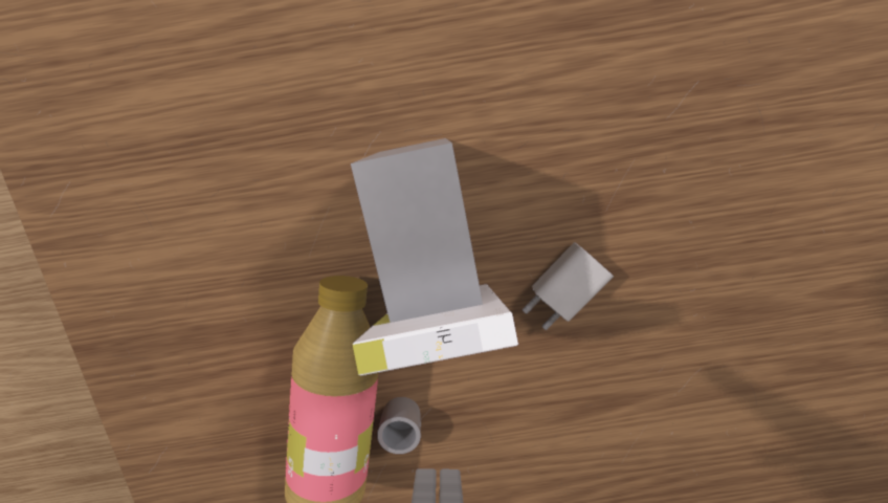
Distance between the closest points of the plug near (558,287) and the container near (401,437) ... 10.8 cm
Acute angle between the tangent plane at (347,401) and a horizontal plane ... 27°
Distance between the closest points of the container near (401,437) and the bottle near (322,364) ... 0.4 cm
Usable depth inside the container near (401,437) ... 2.2 cm
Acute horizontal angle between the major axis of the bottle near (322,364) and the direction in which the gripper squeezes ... 83°
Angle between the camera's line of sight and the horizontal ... 75°
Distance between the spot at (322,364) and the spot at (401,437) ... 10.3 cm
